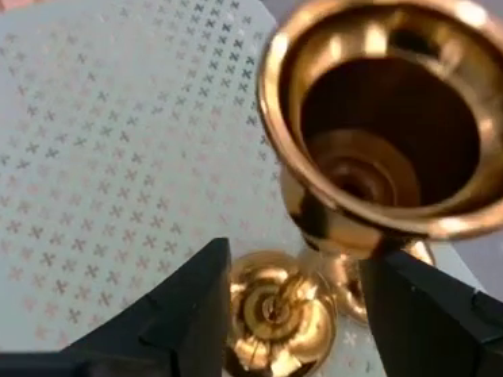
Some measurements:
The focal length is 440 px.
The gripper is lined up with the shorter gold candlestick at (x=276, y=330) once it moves 0 cm left and 8 cm down.
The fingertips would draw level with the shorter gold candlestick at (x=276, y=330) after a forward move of 8 cm.
